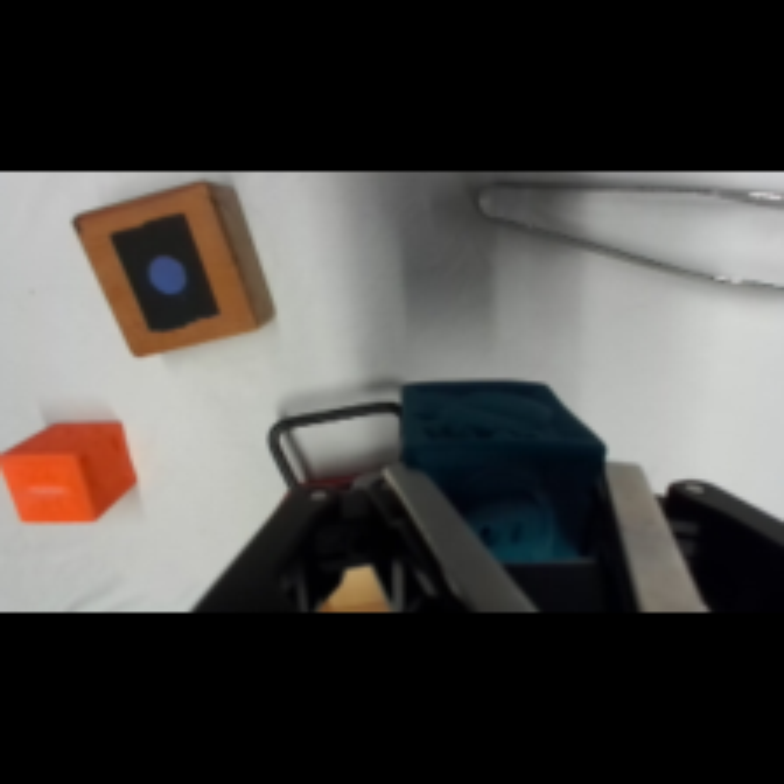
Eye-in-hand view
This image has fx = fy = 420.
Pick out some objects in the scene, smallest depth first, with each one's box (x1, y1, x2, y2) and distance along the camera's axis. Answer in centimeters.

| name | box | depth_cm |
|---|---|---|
| wooden block | [74, 182, 273, 357] | 25.3 |
| light wooden block | [74, 182, 273, 357] | 25.5 |
| metal tongs | [480, 182, 784, 290] | 26.5 |
| orange cube | [0, 424, 136, 525] | 28.8 |
| black wire handle object | [270, 402, 402, 490] | 29.6 |

